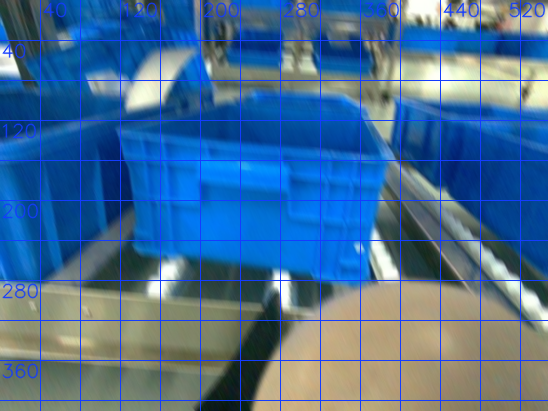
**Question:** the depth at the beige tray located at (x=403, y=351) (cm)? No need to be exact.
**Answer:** Approx. 7 centimeters

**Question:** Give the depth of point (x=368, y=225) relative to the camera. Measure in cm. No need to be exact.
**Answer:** Approx. 40 centimeters

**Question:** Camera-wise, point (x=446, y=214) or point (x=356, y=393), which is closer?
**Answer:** Point (x=356, y=393)

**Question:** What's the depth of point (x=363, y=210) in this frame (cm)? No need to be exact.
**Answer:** Approx. 39 centimeters

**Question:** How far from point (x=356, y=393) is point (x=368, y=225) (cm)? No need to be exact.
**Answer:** Approx. 34 centimeters

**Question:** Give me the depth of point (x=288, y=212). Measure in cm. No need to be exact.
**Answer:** Approx. 40 centimeters

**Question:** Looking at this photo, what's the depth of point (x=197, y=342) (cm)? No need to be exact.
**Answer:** Approx. 37 centimeters

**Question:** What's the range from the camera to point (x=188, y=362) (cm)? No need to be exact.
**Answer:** Approx. 38 centimeters

